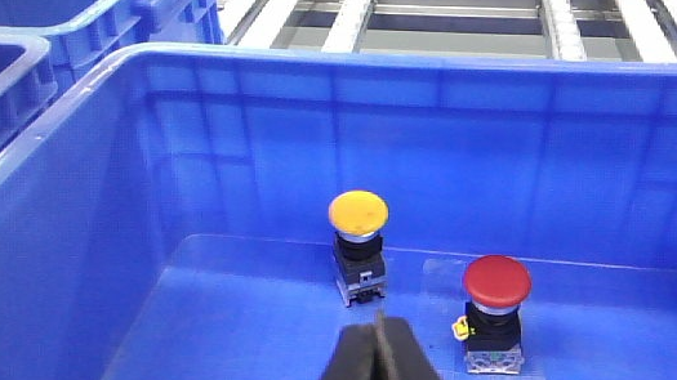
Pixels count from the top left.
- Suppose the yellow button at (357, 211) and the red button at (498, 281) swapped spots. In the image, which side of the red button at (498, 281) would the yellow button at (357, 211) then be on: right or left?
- Right.
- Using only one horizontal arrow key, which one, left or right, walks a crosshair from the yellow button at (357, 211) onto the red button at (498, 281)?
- Right.
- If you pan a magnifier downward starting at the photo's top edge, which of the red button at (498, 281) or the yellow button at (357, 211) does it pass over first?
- The yellow button.
